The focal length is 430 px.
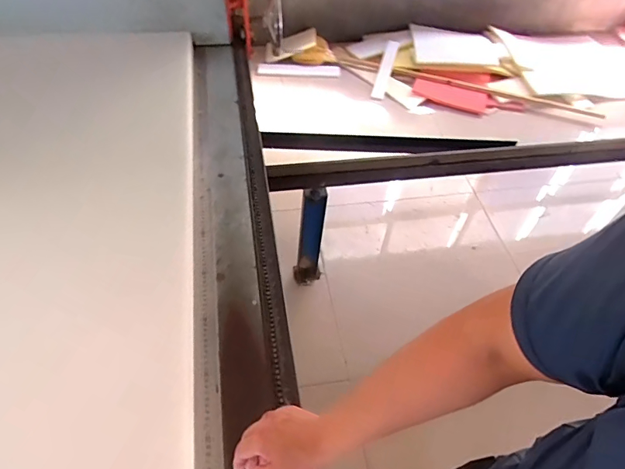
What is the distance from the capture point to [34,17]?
1170mm

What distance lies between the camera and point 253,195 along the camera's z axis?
0.965 metres

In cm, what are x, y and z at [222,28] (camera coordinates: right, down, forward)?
(-26.3, -59.9, 125.6)

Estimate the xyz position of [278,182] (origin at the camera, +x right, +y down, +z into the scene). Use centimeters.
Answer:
(-10.1, -15.5, 129.8)

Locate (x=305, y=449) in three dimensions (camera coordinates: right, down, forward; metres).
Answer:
(-0.009, 0.252, 0.506)

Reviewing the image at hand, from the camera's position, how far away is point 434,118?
8.017 feet

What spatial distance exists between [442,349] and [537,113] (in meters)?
2.445

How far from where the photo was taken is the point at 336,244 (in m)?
1.869

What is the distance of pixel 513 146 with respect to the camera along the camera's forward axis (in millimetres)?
1382

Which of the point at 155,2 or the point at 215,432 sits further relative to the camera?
the point at 155,2

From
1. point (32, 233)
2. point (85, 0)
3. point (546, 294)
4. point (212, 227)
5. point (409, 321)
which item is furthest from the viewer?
point (409, 321)

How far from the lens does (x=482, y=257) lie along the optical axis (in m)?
1.700

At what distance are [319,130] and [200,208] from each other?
2.083m

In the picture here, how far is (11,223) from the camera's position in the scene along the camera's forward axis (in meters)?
0.971

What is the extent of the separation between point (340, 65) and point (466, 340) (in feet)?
7.916

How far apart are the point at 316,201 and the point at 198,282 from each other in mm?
683

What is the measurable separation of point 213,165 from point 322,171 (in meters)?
0.424

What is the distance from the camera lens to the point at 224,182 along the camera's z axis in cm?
96.4

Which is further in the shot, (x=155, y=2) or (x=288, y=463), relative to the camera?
(x=155, y=2)

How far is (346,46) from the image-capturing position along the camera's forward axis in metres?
2.633

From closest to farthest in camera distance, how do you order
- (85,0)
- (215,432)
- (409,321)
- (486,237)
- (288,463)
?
(288,463), (215,432), (85,0), (409,321), (486,237)

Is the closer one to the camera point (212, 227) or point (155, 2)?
point (212, 227)

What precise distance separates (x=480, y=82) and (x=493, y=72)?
118mm
